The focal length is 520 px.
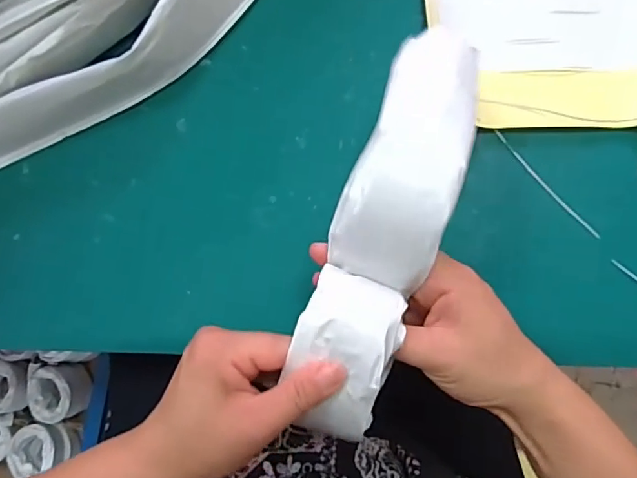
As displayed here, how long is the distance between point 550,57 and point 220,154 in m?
0.269

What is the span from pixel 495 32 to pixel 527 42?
0.026 m

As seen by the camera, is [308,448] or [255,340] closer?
[255,340]

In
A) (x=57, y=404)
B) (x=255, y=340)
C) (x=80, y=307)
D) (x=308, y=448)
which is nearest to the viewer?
(x=255, y=340)

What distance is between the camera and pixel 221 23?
0.399m

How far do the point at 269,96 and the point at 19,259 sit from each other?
228 millimetres

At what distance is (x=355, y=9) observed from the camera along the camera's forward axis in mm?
412

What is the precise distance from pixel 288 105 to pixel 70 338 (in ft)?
0.791

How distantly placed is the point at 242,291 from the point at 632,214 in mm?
299

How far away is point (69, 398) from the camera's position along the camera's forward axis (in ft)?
3.117

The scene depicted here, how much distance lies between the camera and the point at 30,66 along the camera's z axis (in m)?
0.358

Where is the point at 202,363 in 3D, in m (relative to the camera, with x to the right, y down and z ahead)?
(-0.059, 0.064, 0.261)

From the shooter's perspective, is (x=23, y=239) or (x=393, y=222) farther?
(x=23, y=239)

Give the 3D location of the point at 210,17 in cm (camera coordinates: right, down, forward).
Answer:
(-8.3, -16.9, 39.1)

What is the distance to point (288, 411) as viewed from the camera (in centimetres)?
25.9

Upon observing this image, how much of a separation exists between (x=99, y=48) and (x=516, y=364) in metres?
0.356

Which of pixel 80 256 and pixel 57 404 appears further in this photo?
pixel 57 404

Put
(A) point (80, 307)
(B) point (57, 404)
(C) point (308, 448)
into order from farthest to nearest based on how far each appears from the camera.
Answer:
(B) point (57, 404) → (C) point (308, 448) → (A) point (80, 307)

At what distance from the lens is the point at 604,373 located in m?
1.106

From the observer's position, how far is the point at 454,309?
0.930 feet

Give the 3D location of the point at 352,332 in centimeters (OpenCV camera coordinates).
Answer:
(1.7, 4.8, 26.7)

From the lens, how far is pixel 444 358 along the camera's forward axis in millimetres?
278

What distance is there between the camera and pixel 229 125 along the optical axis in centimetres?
39.9
